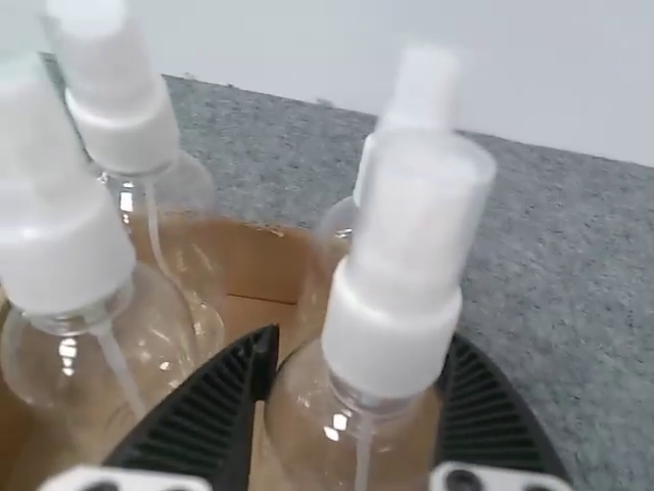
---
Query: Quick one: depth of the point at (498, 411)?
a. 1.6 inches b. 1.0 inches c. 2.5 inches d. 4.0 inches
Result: d. 4.0 inches
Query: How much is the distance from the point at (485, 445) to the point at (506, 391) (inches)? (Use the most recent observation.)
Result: 0.8 inches
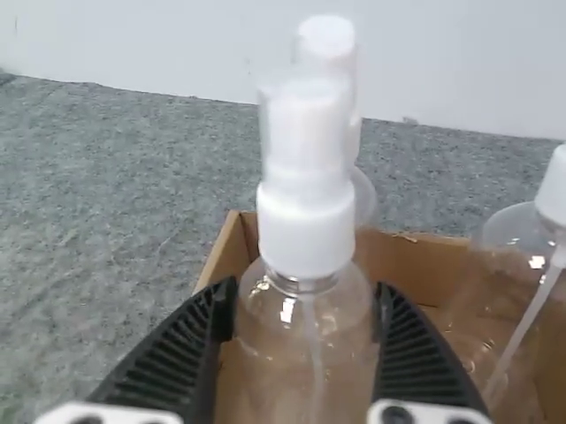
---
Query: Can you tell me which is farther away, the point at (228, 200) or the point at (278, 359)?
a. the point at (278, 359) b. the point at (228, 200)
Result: b. the point at (228, 200)
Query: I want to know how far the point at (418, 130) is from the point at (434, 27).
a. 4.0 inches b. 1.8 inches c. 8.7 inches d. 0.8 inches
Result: a. 4.0 inches
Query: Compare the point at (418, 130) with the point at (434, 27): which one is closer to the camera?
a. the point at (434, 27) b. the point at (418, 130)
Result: a. the point at (434, 27)
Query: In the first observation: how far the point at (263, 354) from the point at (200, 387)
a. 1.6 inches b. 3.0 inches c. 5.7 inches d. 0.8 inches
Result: d. 0.8 inches
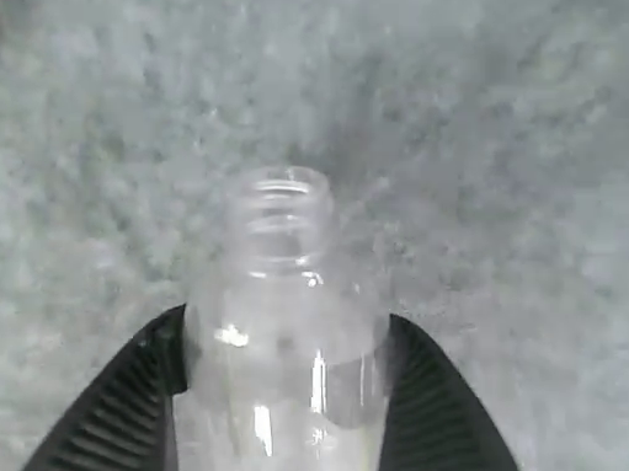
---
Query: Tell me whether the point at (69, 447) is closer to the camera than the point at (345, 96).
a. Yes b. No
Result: a. Yes
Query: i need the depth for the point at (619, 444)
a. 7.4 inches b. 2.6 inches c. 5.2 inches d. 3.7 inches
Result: a. 7.4 inches
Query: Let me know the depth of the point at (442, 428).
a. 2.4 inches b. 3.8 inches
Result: b. 3.8 inches
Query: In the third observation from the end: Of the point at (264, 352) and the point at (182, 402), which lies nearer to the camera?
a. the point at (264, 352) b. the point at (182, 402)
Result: b. the point at (182, 402)
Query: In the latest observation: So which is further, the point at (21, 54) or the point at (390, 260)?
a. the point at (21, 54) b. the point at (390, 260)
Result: b. the point at (390, 260)
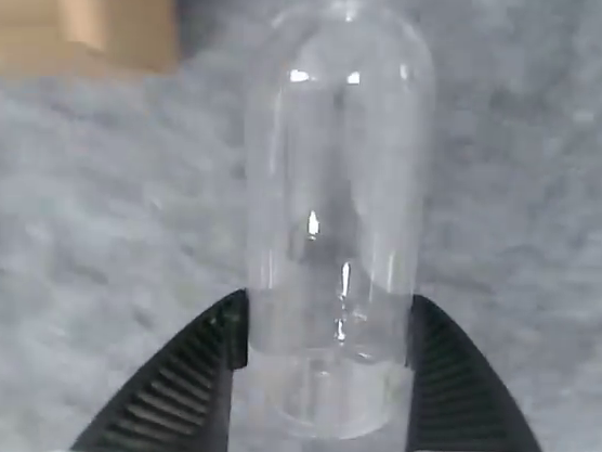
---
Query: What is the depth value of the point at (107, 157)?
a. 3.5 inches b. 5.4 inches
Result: b. 5.4 inches
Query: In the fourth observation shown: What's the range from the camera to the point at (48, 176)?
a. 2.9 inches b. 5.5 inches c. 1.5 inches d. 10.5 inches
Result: b. 5.5 inches
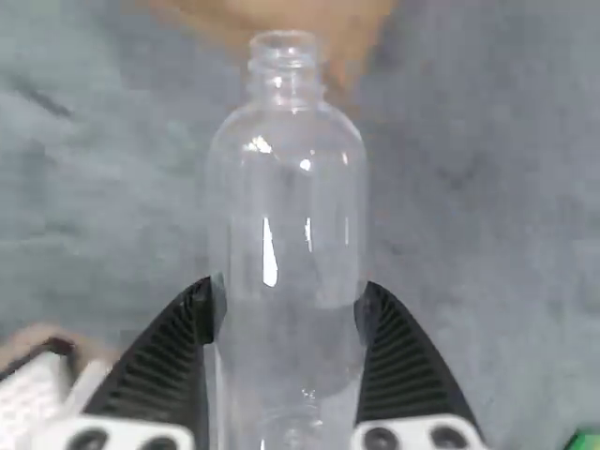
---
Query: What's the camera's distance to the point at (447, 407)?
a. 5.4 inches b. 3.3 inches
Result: b. 3.3 inches
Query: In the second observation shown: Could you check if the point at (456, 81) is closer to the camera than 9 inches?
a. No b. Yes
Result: a. No
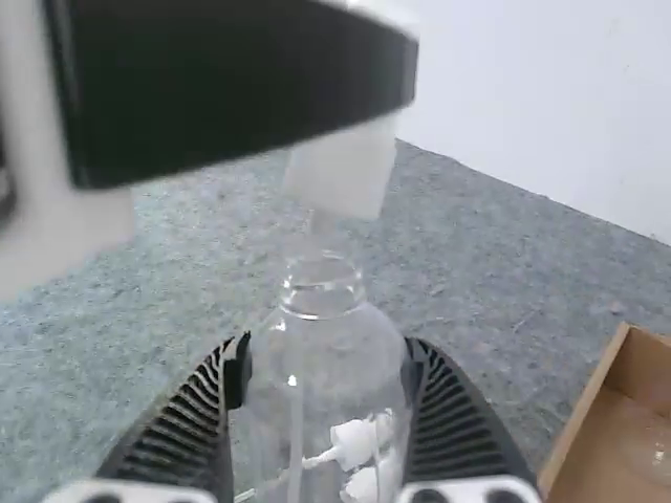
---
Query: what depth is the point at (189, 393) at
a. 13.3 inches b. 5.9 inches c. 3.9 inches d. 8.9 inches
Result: c. 3.9 inches
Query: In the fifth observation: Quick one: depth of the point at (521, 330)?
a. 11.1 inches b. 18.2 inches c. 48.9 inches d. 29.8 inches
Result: a. 11.1 inches
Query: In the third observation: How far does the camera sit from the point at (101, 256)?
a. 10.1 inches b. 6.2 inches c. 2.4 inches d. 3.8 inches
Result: b. 6.2 inches
